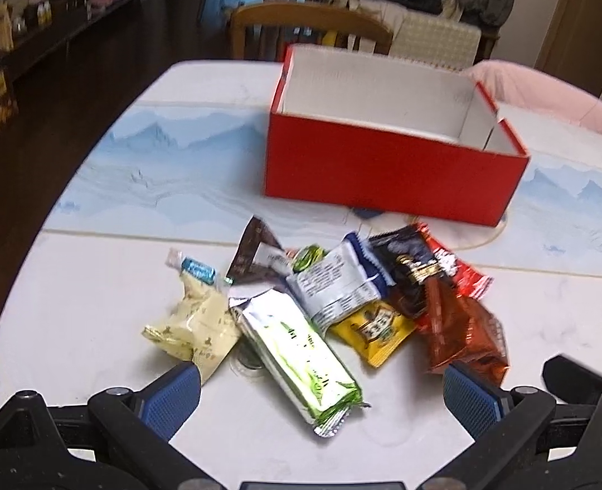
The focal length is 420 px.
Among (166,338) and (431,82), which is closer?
(166,338)

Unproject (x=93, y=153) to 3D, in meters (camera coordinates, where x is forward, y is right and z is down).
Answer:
(0.501, -0.278, -0.125)

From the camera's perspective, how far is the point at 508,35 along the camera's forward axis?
1.939 m

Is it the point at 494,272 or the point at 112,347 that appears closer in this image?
the point at 112,347

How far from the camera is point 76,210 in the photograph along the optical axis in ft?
1.390

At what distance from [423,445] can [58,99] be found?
259.9 cm

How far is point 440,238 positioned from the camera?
44.7 cm

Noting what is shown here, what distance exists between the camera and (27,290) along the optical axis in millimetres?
341

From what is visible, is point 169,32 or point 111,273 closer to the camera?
point 111,273

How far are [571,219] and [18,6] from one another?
133.17 inches

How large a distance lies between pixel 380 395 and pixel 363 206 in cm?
22.5

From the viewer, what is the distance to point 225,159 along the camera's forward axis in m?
0.509

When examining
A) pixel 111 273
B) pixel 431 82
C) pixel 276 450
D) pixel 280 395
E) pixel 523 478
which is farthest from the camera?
pixel 431 82

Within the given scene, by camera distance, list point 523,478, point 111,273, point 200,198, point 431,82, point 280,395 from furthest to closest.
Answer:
point 431,82, point 200,198, point 111,273, point 280,395, point 523,478

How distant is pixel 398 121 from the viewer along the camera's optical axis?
601mm

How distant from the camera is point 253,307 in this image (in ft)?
1.027

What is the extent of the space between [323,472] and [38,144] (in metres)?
2.136

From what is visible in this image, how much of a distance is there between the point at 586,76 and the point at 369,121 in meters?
2.406

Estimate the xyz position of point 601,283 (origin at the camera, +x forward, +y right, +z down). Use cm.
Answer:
(42.6, 37.8, 4.5)

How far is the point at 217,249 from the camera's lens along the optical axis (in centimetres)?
40.2

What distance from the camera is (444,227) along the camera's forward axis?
0.460m

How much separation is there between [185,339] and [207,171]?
259mm

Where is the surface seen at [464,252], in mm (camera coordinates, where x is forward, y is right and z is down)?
(436, 180, 7)
